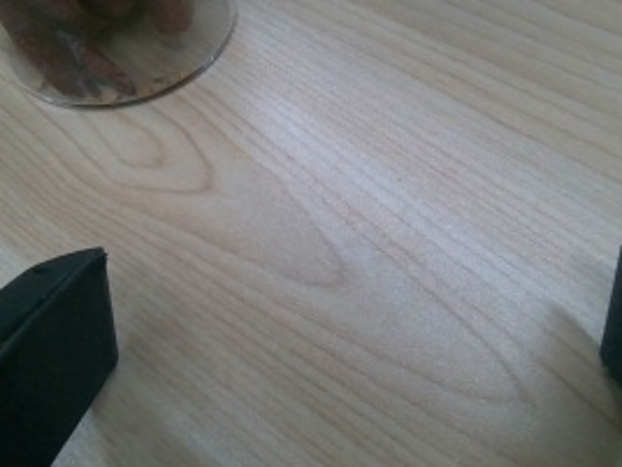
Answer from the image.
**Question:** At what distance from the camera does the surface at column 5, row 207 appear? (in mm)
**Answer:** 109 millimetres

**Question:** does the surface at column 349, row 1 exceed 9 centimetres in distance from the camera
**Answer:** yes

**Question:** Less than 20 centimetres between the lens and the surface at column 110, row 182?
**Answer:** yes

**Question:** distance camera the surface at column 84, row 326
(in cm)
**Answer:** 7.2 centimetres

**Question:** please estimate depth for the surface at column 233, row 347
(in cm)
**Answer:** 9.6 centimetres

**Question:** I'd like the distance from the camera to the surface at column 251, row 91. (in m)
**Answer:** 0.124 metres

